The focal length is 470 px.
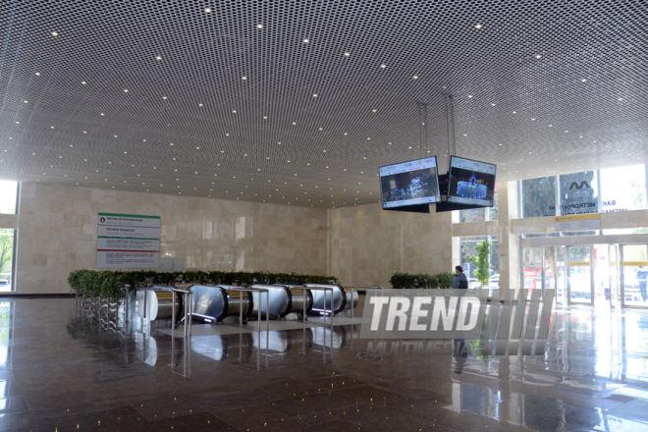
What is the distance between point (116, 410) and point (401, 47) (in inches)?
243

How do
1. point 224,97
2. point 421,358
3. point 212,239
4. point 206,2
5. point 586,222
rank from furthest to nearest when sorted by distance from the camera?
point 212,239, point 586,222, point 224,97, point 421,358, point 206,2

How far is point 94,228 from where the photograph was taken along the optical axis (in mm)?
22281

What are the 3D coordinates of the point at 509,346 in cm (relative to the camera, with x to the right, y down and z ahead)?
(336, 236, 861)

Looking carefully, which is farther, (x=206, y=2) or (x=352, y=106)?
(x=352, y=106)

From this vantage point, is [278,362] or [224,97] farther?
[224,97]

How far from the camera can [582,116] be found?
35.5 feet

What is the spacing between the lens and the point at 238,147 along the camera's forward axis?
14062 mm

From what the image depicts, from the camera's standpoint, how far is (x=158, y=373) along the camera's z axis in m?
6.13

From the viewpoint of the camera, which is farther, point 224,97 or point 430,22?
point 224,97

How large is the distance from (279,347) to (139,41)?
5.44m

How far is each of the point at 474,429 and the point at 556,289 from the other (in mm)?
17873

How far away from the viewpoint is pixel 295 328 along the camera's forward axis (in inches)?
391

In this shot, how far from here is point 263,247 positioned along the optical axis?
2723 centimetres

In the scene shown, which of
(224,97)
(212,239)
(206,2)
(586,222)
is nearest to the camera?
(206,2)

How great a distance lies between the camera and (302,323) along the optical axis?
9.98 metres

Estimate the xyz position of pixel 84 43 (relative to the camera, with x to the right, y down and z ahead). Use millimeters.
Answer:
(-3660, -2638, 7266)

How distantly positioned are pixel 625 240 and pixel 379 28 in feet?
50.9

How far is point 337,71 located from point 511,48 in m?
2.84

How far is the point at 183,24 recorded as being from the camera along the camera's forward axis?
663cm

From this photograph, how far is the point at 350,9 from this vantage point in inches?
246

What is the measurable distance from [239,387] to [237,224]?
69.9 ft

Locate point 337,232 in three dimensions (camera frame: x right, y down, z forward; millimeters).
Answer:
(818, 999, 29281)
